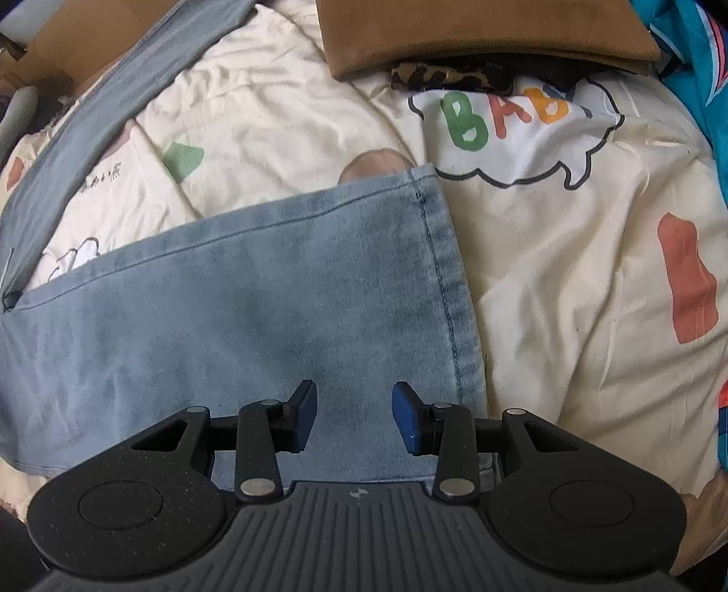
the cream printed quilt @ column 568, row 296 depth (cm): 17
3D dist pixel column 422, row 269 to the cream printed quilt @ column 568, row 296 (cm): 9
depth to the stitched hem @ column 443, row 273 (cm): 19
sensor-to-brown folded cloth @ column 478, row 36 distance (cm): 16
